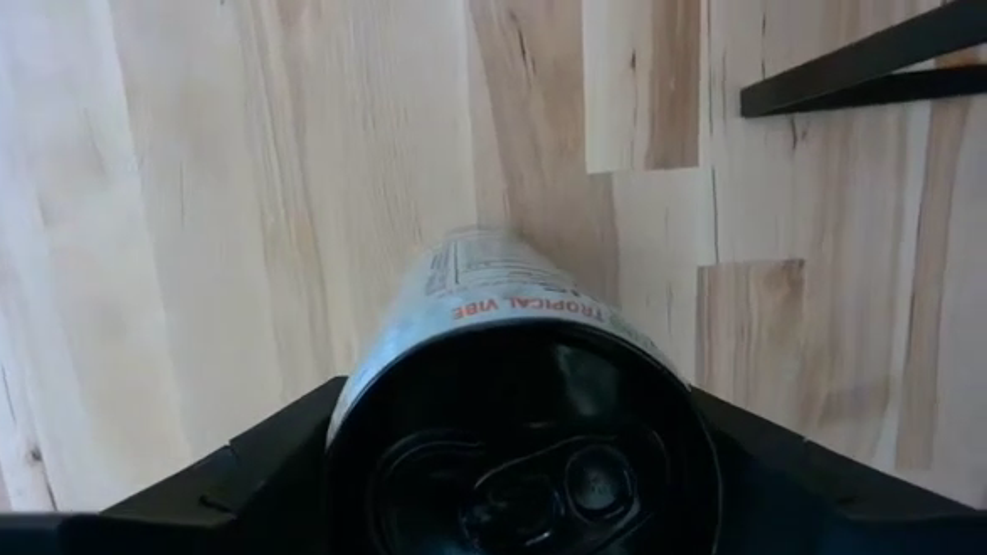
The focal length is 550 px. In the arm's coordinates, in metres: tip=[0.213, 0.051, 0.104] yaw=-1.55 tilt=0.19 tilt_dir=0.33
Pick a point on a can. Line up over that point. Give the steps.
Can: at (525, 485)
Where the gripper would land: (502, 402)
Error right in the picture ~ 0.002 m
Error up in the picture ~ 0.001 m
Picture right, in the arm's axes = (cos(yaw), sin(yaw)) = (cos(-1.55), sin(-1.55)) = (0.021, -1.000)
Picture up, in the arm's axes = (-sin(yaw), cos(yaw)) = (1.000, 0.021)
Move = error right * picture right + error up * picture up = 0.002 * (0.021, -1.000) + 0.001 * (1.000, 0.021) = (0.001, -0.002) m
New position = tip + move = (0.213, 0.051) + (0.001, -0.002) = (0.214, 0.049) m
Distance to move = sqrt(0.001**2 + (-0.002)**2) = 0.002 m
Already lined up (within 0.02 m)? 0.002 < 0.02, so yes
